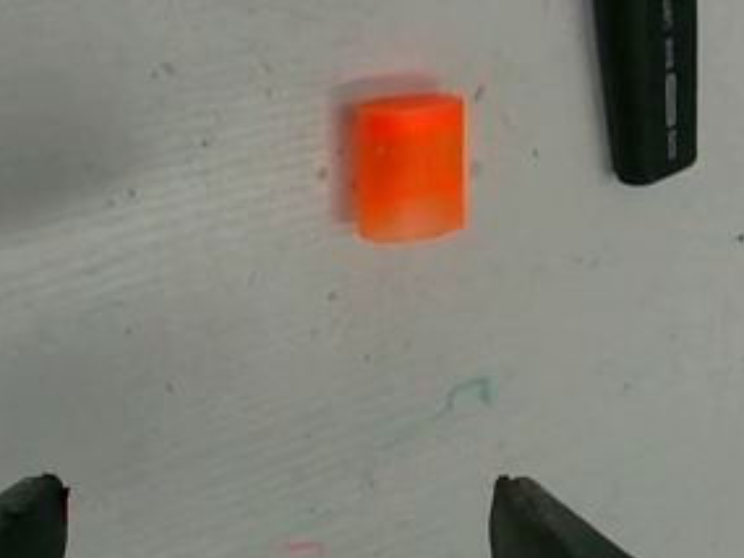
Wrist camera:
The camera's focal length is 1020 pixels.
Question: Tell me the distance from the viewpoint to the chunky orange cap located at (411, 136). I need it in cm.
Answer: I'd estimate 22.6 cm.

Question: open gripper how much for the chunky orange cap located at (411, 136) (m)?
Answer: Best guess: 0.025 m.

